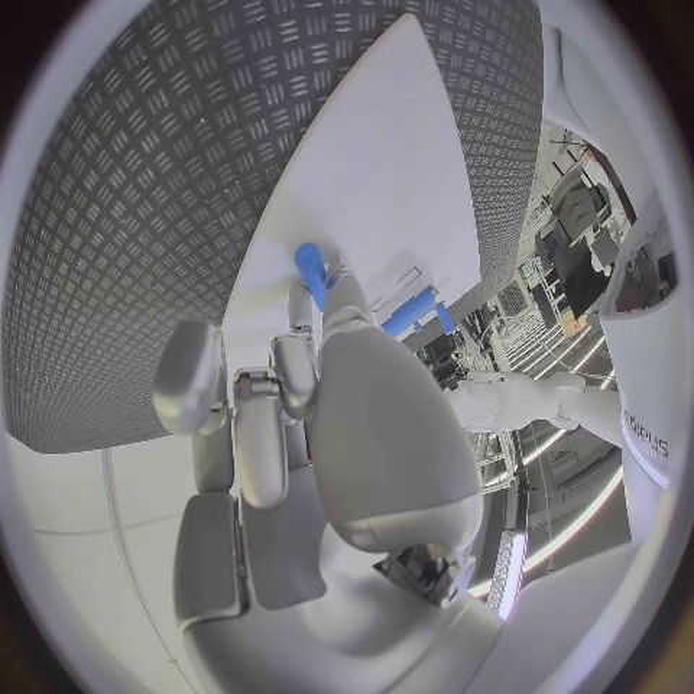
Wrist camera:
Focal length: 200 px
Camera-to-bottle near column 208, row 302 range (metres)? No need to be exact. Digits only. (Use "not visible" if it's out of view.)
not visible
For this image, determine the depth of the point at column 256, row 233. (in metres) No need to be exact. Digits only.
0.09
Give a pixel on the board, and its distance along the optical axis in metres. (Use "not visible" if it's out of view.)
column 392, row 161, 0.08m
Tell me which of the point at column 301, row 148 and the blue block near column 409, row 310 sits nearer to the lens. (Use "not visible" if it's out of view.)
point at column 301, row 148
